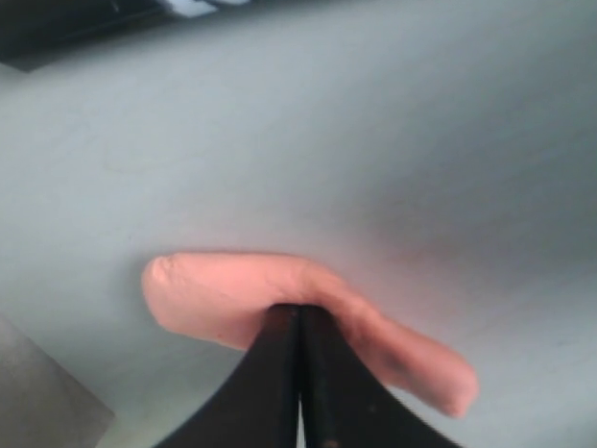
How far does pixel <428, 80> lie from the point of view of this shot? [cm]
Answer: Roughly 7.5 centimetres
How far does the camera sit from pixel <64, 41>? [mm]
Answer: Roughly 79 millimetres
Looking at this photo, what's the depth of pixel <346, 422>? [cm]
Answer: Roughly 7.0 centimetres
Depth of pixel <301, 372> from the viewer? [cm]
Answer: Roughly 10.0 centimetres
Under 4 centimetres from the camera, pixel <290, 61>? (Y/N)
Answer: N
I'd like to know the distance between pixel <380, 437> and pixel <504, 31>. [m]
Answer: Roughly 0.061 metres
